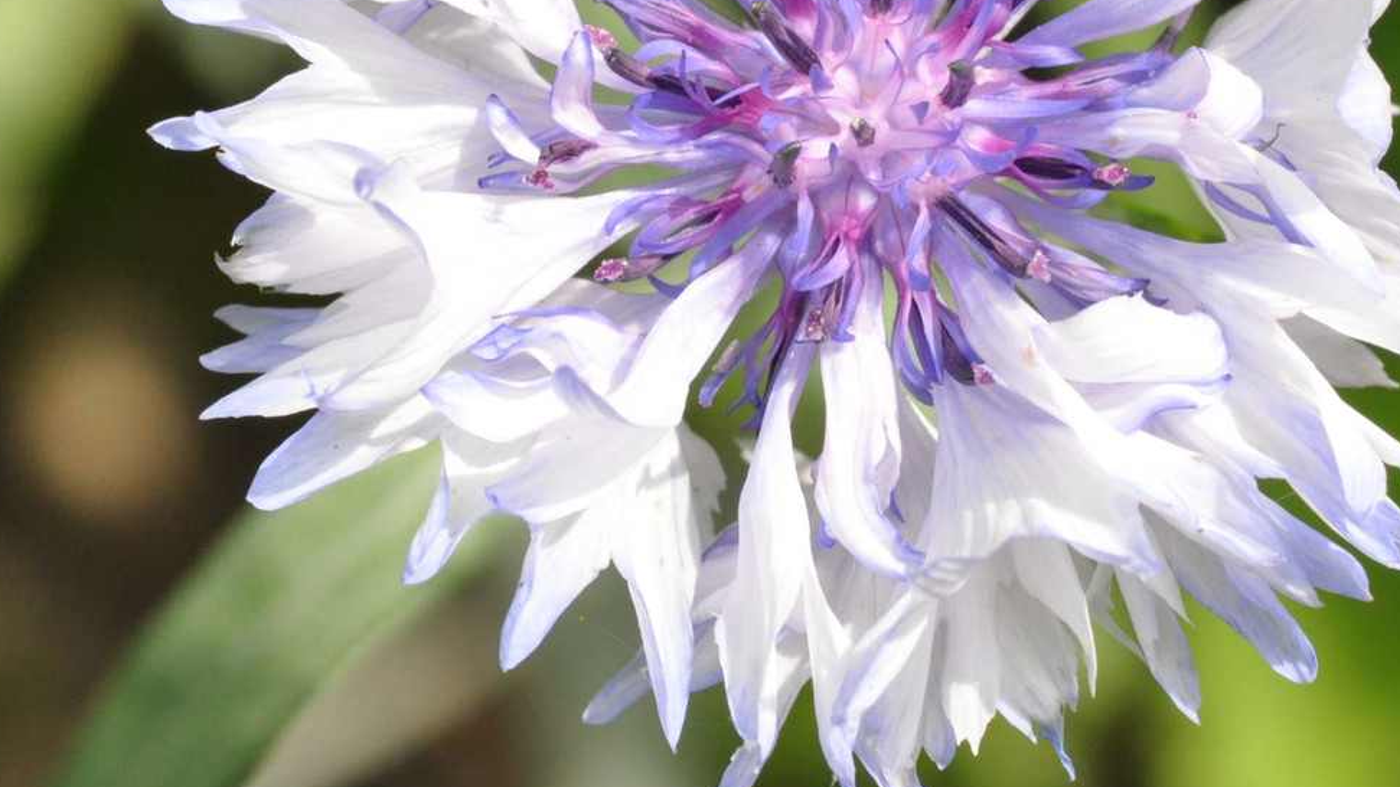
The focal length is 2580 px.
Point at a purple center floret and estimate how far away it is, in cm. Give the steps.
Pixel: (851, 104)
Edge pixels: (583, 41), (1144, 180)
Size in the image = √((1144 − 583)² + (180 − 41)²) = 578 px
True size ≈ 1.8 cm
Distance = focal length × true size ÷ size in the image = 2580 × 1.8 ÷ 578 = 8.0 cm
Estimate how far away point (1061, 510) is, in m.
0.070
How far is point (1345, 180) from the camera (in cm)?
7.2
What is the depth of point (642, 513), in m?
0.073
